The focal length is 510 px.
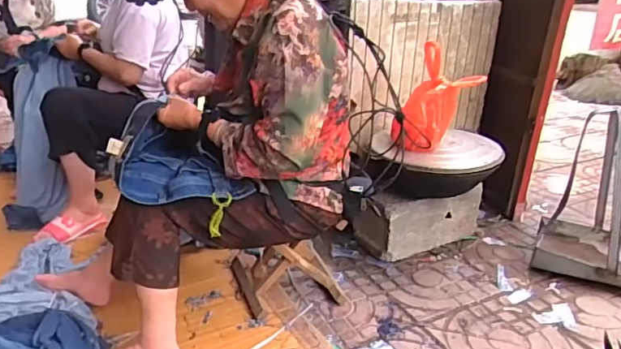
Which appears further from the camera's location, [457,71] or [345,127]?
[457,71]

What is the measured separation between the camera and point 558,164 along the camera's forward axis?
7.077ft

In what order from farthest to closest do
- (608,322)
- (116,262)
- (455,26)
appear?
(455,26), (608,322), (116,262)

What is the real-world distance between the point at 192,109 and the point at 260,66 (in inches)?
7.47

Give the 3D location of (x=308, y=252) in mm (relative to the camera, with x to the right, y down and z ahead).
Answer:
(-5, 233, 1524)

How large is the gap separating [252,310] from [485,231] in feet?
2.839

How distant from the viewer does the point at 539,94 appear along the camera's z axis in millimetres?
1569

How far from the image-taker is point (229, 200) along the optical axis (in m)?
1.050

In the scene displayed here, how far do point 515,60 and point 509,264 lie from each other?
25.87 inches

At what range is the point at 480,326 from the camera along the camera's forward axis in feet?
4.166

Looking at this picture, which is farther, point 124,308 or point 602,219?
point 602,219

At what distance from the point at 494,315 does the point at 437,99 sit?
1.951 feet

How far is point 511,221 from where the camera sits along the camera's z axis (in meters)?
1.794

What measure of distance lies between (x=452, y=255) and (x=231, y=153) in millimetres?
875

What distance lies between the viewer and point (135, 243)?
3.444 feet

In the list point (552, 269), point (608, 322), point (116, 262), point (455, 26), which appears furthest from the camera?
point (455, 26)

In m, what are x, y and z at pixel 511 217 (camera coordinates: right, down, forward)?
(0.717, 0.155, 1.793)

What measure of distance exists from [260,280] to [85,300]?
0.459 m

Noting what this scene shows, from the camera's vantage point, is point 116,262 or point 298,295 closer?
point 116,262

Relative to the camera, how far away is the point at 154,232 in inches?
41.58

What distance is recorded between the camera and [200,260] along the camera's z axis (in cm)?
155.3

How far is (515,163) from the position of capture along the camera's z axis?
5.615ft

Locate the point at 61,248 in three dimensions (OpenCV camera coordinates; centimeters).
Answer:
(-74.6, 22.3, 154.0)
